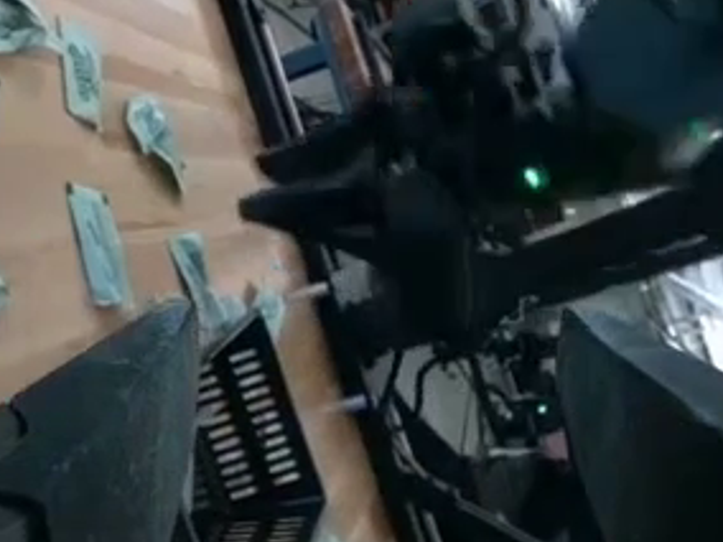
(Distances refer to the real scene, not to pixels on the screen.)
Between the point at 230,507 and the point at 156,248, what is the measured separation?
14.5 cm

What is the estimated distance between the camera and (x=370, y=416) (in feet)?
2.548

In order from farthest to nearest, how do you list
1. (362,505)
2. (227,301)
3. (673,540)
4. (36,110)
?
(362,505)
(227,301)
(36,110)
(673,540)

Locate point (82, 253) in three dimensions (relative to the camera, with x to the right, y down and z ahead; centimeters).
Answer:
(-13.0, -0.8, 37.7)

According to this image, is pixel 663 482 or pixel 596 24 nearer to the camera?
pixel 663 482

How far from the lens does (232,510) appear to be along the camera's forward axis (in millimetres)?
434

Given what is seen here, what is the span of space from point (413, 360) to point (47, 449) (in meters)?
0.766

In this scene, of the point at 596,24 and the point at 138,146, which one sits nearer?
the point at 596,24

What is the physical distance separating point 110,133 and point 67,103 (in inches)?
1.60

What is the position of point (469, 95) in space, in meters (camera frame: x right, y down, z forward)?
(0.046, -0.076, 0.355)

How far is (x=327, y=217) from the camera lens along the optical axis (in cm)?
38.1

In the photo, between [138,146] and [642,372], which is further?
[138,146]

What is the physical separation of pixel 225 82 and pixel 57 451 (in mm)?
656

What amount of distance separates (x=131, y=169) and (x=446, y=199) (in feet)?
0.675

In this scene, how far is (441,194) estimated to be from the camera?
0.335 meters

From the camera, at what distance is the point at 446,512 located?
784 mm

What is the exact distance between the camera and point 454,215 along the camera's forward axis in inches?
12.91

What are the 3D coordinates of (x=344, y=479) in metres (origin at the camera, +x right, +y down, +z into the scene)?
(-0.014, 0.165, 0.673)

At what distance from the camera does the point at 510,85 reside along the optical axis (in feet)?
1.150

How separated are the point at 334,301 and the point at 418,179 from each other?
0.445m

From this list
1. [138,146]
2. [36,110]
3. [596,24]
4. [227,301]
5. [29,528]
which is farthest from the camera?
[227,301]

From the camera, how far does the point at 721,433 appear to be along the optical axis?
7.5 centimetres

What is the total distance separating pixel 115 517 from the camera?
0.071 m
